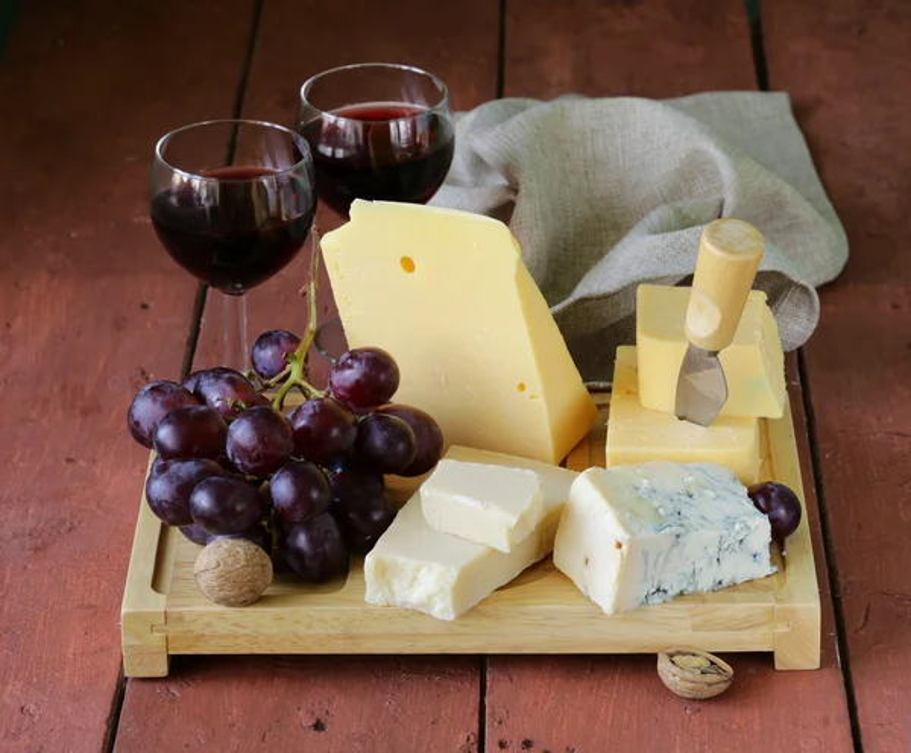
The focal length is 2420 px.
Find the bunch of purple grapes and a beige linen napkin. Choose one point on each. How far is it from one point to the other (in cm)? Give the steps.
Bunch of purple grapes: at (283, 454), depth ≈ 106.5 cm
Beige linen napkin: at (644, 202), depth ≈ 139.5 cm
Offset in the image plane ≈ 22.9 cm
Depth offset = 139.5 - 106.5 = 33.0 cm
Total distance = sqrt(offset in the image plane^2 + depth offset^2) = sqrt(22.9^2 + 33.0^2) = 40.2 cm
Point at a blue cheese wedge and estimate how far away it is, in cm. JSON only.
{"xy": [659, 533], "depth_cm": 104.7}
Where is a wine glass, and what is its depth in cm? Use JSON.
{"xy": [374, 141], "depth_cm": 123.1}
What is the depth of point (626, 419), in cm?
113.9
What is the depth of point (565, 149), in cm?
140.5
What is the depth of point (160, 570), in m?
1.10
